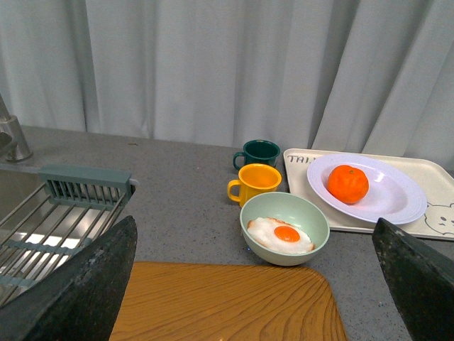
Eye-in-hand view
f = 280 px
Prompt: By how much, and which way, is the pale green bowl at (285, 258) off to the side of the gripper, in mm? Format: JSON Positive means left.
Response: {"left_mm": -70}

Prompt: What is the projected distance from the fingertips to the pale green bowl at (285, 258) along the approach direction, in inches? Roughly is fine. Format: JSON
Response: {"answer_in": 8}

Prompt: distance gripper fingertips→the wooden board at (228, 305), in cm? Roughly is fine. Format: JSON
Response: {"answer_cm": 29}

